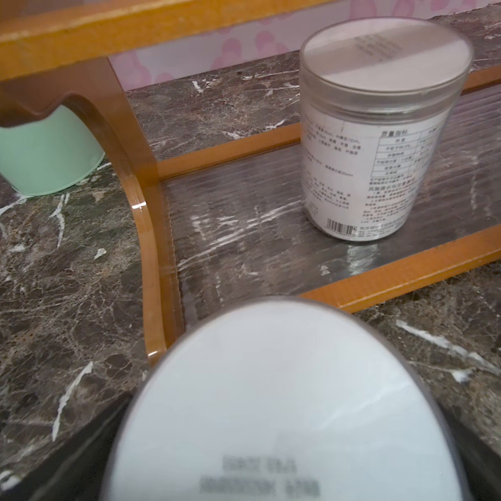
TCP lateral offset to the white-lidded jar @ (384, 70) (m; use signs: + is right) = +0.05
forward TCP travel left to the white-lidded jar @ (384, 70) (m) = 0.09
required vertical end effector shift to the white-lidded jar @ (384, 70), wrist frame (m; count up as positive) = +0.10
